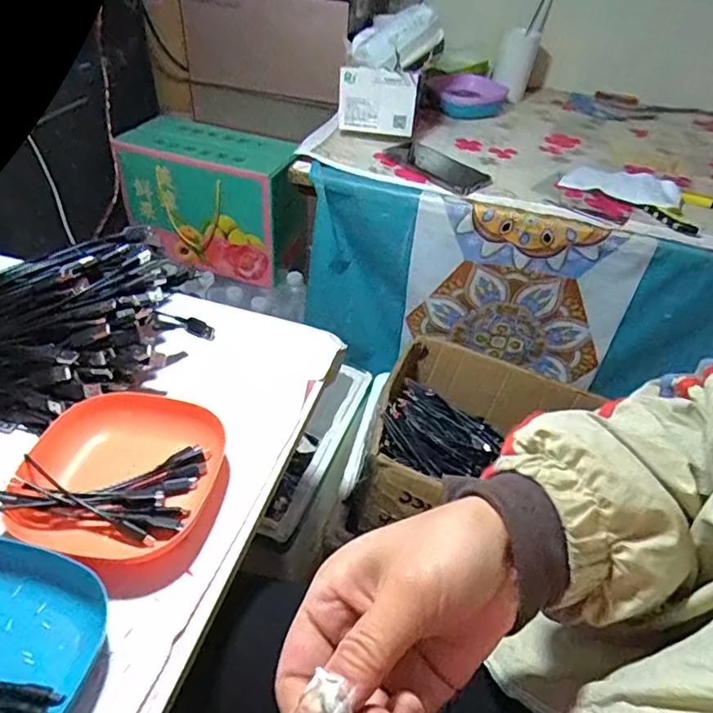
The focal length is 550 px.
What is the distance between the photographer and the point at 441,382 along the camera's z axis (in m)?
0.874

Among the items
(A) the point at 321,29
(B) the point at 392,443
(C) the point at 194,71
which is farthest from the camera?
(C) the point at 194,71

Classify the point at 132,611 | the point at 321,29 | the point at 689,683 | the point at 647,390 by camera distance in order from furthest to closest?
the point at 321,29, the point at 647,390, the point at 132,611, the point at 689,683

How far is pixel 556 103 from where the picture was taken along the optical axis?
41.12 inches

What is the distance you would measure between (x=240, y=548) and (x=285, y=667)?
0.177 meters

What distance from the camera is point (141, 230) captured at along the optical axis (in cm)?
56.9

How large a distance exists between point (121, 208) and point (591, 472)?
101.2 centimetres

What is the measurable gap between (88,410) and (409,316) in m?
0.560

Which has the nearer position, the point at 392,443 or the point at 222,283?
the point at 392,443

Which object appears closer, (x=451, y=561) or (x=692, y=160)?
(x=451, y=561)

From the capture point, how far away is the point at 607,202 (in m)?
0.766

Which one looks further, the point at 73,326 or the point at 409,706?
the point at 73,326

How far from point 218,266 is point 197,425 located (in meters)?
0.698

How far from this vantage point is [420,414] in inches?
29.77

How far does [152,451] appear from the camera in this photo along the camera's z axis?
0.438 m

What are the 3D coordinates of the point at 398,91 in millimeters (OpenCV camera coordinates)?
(61, -387, 806)

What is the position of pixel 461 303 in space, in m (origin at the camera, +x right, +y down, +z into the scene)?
(0.163, -0.082, 0.856)

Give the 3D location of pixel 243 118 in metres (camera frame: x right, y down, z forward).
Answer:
(-0.217, -0.456, 1.060)

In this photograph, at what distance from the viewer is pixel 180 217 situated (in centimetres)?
103.9

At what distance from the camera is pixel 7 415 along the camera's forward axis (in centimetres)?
45.8

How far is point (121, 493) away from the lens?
40.7 cm

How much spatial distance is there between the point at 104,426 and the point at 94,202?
683 mm

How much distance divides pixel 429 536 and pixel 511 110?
96.7cm
